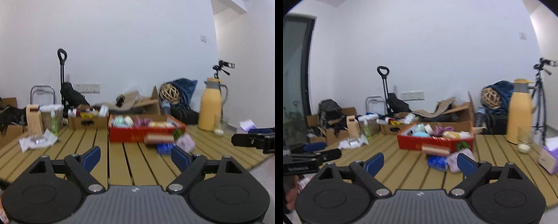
Prompt: What depth would a depth sensor at the camera report for the lilac cloth located at (185, 143)?
(1) 44.0 cm (2) 15.7 cm (3) 26.3 cm
Response: 1

Prompt: What depth would a depth sensor at the camera report for the brownish block located at (158, 138)?
(1) 26.9 cm (2) 85.3 cm (3) 15.1 cm (4) 47.9 cm
Response: 4

Prompt: What depth would a depth sensor at the camera report for the red box located at (137, 136)?
(1) 53.8 cm (2) 33.3 cm
Response: 1

Prompt: What depth would a depth sensor at the camera report for the yellow thermos located at (210, 109)?
(1) 41.8 cm (2) 69.6 cm
Response: 2

Prompt: What depth would a depth sensor at the camera report for the cardboard box located at (89, 122)?
(1) 67.3 cm (2) 99.8 cm
Response: 1

